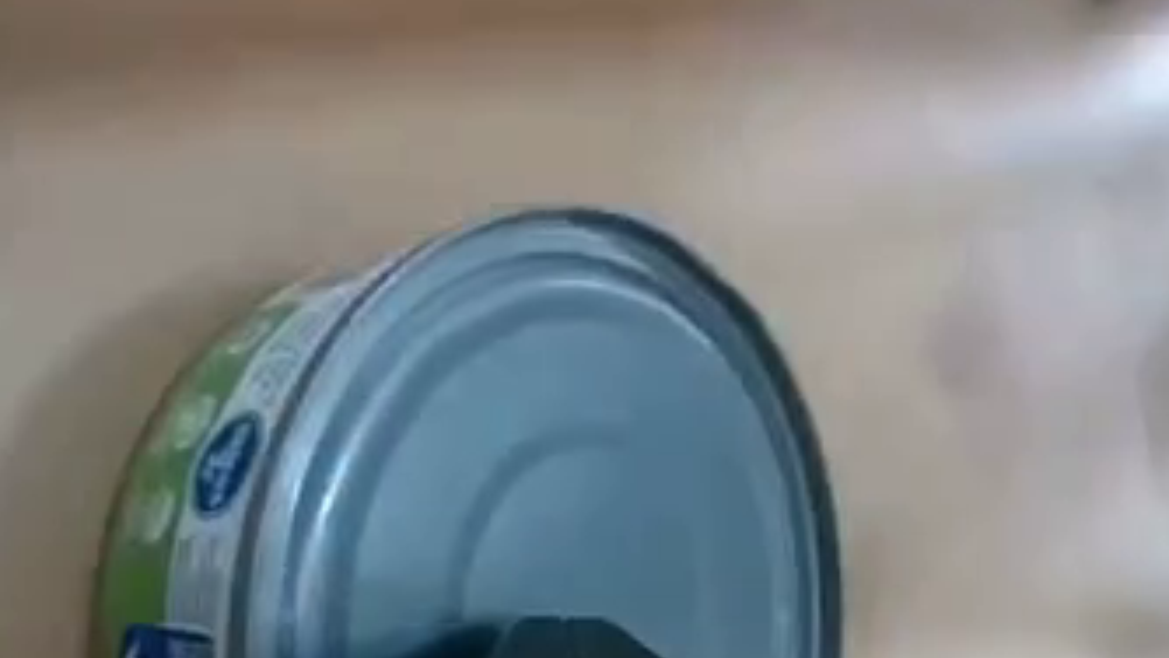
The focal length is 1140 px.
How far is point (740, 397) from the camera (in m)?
0.128
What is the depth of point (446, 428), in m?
0.106
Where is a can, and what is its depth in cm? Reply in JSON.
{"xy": [481, 439], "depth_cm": 10.8}
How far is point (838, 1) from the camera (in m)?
0.205
